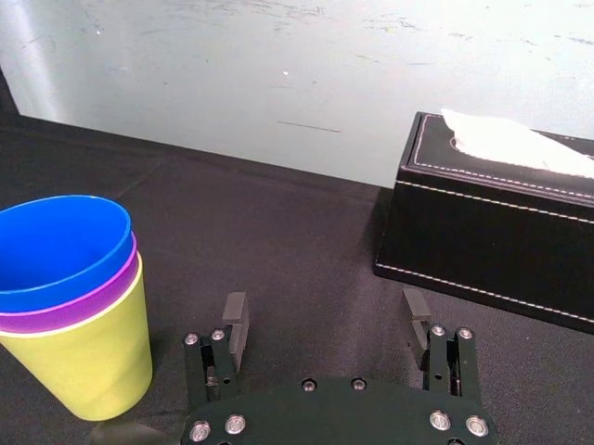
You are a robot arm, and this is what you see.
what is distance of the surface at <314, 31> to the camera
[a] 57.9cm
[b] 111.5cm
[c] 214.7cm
a
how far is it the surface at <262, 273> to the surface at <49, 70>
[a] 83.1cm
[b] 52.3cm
a
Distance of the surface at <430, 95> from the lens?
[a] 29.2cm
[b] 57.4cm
b
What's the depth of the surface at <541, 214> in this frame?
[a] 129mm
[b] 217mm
b
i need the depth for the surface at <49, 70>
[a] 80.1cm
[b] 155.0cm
a
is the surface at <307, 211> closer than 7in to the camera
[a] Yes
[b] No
b
